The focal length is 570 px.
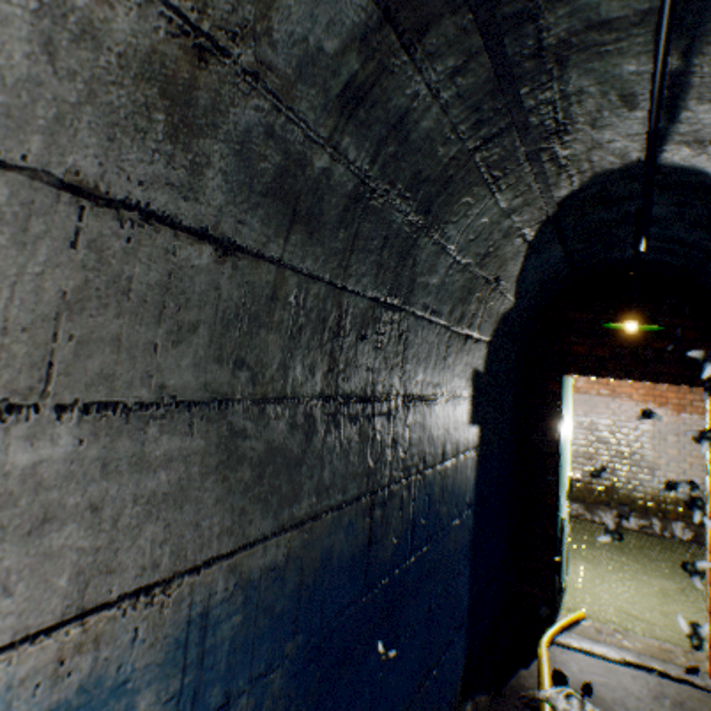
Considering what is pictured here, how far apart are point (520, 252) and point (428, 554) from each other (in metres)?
1.78

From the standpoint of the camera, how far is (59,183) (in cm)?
78

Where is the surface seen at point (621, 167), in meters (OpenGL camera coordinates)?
(1.24, 0.90, -2.66)

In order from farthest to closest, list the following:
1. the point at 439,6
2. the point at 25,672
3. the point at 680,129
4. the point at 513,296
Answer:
the point at 513,296 > the point at 680,129 > the point at 439,6 > the point at 25,672

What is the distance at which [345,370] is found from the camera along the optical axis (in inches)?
71.5

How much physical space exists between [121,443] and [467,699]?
3.49 m

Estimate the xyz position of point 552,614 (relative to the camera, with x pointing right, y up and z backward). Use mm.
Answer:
(1619, -2111, -5299)

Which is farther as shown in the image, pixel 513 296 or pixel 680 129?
pixel 513 296

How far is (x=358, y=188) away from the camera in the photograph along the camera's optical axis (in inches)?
62.5

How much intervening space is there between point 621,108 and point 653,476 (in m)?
8.45

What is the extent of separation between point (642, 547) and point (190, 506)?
9.20 meters

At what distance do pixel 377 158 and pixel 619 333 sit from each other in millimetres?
4113

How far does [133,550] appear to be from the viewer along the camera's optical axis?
104cm

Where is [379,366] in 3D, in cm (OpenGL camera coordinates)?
(8, -3, -208)

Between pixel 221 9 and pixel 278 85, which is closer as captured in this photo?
pixel 221 9

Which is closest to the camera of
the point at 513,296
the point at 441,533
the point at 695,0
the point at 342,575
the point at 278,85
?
the point at 278,85

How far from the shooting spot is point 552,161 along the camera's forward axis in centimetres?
245

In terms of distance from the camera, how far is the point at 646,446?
935 centimetres

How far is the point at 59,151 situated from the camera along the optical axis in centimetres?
76

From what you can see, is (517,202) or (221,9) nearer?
(221,9)

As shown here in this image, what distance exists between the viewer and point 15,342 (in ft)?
2.52

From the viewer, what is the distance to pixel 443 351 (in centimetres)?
283

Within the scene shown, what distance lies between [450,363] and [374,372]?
1032 millimetres
